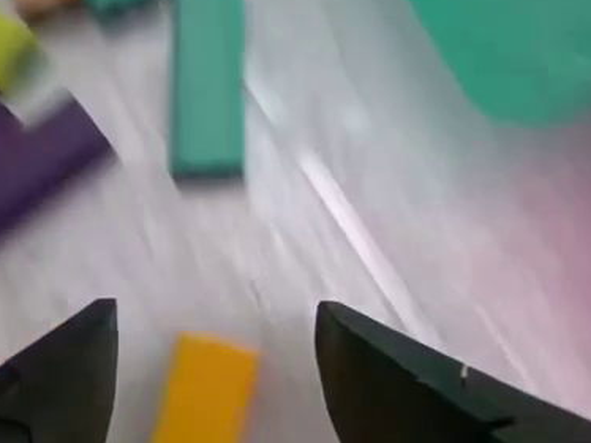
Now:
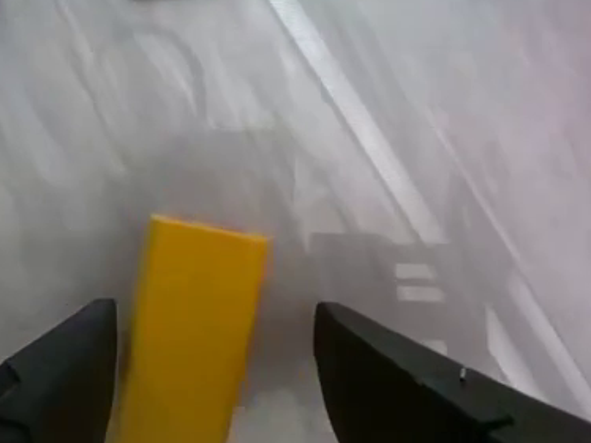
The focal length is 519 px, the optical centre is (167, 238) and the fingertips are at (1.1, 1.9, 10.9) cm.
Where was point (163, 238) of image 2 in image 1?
[186, 348]
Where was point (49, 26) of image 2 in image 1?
[129, 209]
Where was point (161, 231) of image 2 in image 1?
[186, 344]
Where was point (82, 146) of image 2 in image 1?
[142, 286]
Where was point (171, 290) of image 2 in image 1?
[189, 383]
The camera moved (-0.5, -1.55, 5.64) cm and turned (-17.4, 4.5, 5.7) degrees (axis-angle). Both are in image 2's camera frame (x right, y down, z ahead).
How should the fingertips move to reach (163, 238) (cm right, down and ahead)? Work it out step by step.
In image 1: (186, 348)
Lens distortion: small
Corrected for the turn = (186, 348) rotated by (17.4, -4.5, -5.7) degrees = (148, 188)
Disparity in y = 188 - 238 = -50 px
Pixels from centre = 188 - 238 = -50 px
Depth = (focal length * move down - pixels from centre * move ahead) / disparity = (519 * (-1.55) - (-50) * 5.64) / (-50) = (-804.45 - (-282)) / (-50) = -522.45 / (-50) = 10.4 cm
Right of the camera = (x - centre x) * depth / focal length = (163 - 167) * 10.4 / 519 = -0.1 cm
Down from the camera = (y - centre y) * depth / focal length = (238 - 238) * 10.4 / 519 = 0.0 cm
Offset = (right, down, depth) - fingertips = (-0.1, 0.0, 10.4) - (1.1, 1.9, 10.9) = (-1.2, -1.9, -0.5) cm
Between the fingers? no
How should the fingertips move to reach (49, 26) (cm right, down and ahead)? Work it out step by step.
In image 1: (129, 209)
Lens distortion: small
Corrected for the turn = (129, 209) rotated by (17.4, -4.5, -5.7) degrees = (72, 49)
Disparity in x = 72 - 49 = 23 px
Pixels from centre = 72 - 167 = -95 px
Depth = (focal length * move right - pixels from centre * move ahead) / disparity = (519 * (-0.5) - (-95) * 5.64) / 23 = (-259.5 - (-535.8)) / 23 = 276.3 / 23 = 12.0 cm
Right of the camera = (x - centre x) * depth / focal length = (49 - 167) * 12.0 / 519 = -2.7 cm
Down from the camera = (y - centre y) * depth / focal length = (26 - 238) * 12.0 / 519 = -4.9 cm
Offset = (right, down, depth) - fingertips = (-2.7, -4.9, 12.0) - (1.1, 1.9, 10.9) = (-3.8, -6.8, 1.1) cm
Between the fingers? no
